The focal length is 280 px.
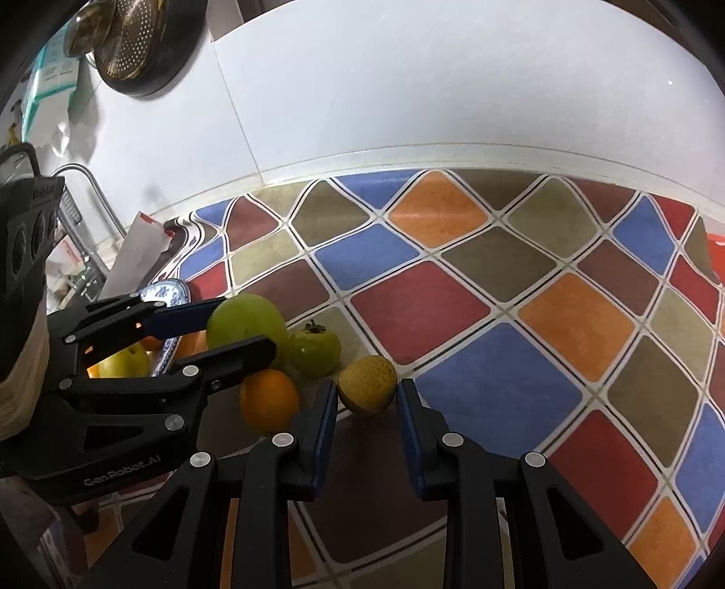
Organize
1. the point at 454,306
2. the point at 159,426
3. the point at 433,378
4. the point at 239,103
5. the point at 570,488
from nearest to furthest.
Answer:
1. the point at 570,488
2. the point at 159,426
3. the point at 433,378
4. the point at 454,306
5. the point at 239,103

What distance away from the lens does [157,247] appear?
13.38 inches

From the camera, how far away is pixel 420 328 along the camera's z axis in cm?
16.2

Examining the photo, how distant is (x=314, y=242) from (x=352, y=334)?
0.12 m

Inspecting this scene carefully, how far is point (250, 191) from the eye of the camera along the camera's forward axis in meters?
0.29

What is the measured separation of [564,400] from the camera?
4.35 inches

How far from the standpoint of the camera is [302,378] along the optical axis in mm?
153

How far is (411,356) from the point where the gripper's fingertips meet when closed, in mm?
34

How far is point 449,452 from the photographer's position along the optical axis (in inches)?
2.75

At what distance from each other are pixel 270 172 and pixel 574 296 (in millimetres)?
324

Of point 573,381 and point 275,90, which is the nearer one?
point 573,381

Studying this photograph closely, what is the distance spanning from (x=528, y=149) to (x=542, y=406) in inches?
8.83

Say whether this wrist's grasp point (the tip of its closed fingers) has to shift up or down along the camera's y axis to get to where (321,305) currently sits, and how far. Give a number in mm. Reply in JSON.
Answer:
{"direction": "up", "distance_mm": 41}

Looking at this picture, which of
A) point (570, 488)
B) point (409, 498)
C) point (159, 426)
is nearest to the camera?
point (570, 488)

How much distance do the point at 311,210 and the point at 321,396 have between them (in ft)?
0.72

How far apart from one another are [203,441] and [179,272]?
0.807 feet

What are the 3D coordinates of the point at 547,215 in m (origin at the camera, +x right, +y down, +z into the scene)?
(0.155, -0.083, 0.193)

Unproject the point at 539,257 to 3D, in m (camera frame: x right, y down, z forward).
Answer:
(0.132, -0.041, 0.181)

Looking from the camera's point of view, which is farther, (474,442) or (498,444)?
(498,444)

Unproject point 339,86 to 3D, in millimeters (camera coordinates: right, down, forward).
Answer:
(-26, -209, 197)

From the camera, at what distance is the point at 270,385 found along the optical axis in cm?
12.5

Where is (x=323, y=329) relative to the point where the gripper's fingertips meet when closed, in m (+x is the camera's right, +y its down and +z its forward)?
(-0.024, -0.027, 0.020)

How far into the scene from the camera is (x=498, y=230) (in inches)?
8.32

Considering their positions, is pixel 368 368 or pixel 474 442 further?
pixel 368 368

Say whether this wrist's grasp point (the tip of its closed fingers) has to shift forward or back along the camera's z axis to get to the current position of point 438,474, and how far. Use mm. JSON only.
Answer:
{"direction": "back", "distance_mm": 63}

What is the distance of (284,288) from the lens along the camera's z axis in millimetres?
217

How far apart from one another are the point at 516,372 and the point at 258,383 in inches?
5.14
